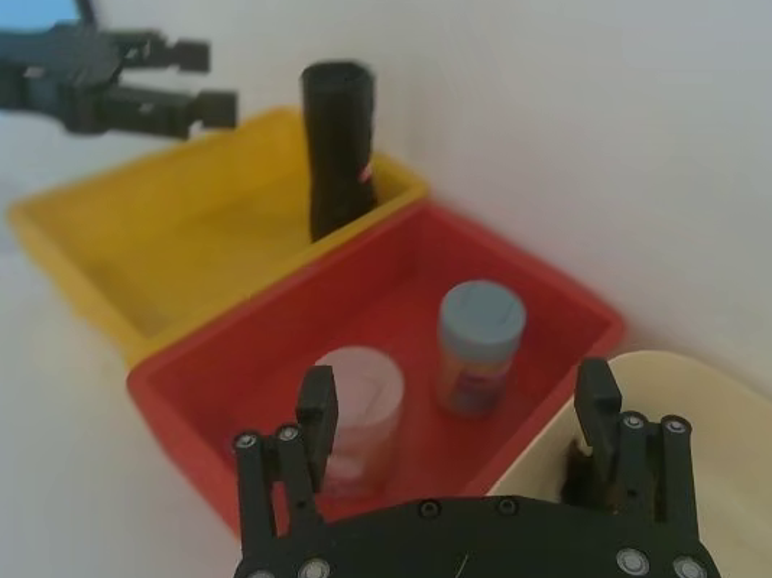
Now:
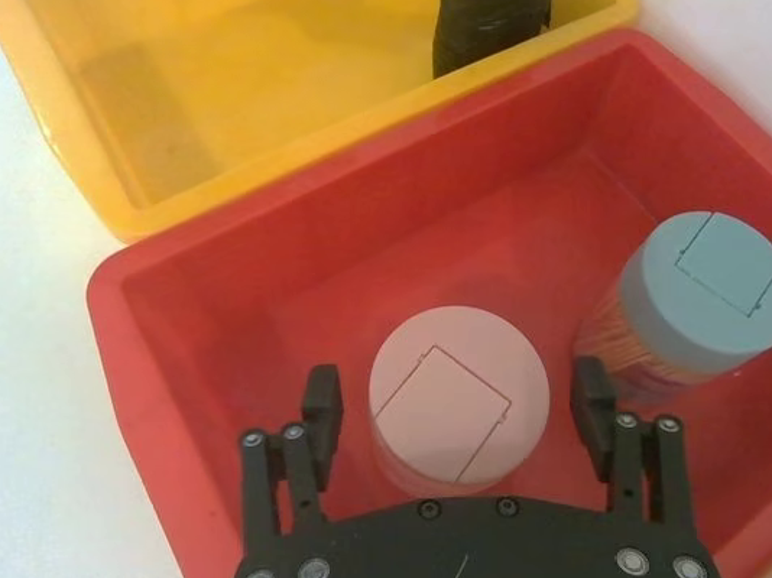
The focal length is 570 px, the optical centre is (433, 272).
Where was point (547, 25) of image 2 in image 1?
[375, 205]
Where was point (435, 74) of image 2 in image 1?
[314, 240]
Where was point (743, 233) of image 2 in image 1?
[493, 286]
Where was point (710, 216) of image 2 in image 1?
[475, 282]
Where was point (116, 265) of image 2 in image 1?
[142, 367]
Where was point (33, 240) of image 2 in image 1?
[44, 396]
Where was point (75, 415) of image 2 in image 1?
[97, 503]
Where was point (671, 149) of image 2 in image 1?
[463, 261]
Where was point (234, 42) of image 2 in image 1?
[171, 248]
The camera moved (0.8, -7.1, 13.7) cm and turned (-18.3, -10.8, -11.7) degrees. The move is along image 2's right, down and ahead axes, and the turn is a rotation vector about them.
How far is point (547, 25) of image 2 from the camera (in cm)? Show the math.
In image 1: (375, 205)
Lens distortion: small
Corrected for the turn = (375, 205) rotated by (18.3, 10.8, 11.7) degrees = (519, 6)
Parallax in x = 519 - 547 = -28 px
Pixels from centre = 519 - 433 = 86 px
Depth = (focal length * move right - pixels from centre * move ahead) / parallax = (570 * 0.8 - 86 * 13.7) / (-28) = (456 - 1178.2) / (-28) = -722.2 / (-28) = 25.8 cm
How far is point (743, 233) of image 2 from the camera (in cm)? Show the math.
In image 1: (493, 286)
Lens distortion: small
Corrected for the turn = (493, 286) rotated by (18.3, 10.8, 11.7) degrees = (625, 121)
Parallax in x = 625 - 743 = -118 px
Pixels from centre = 625 - 433 = 192 px
Depth = (focal length * move right - pixels from centre * move ahead) / parallax = (570 * 0.8 - 192 * 13.7) / (-118) = (456 - 2630.4) / (-118) = -2174.4 / (-118) = 18.4 cm
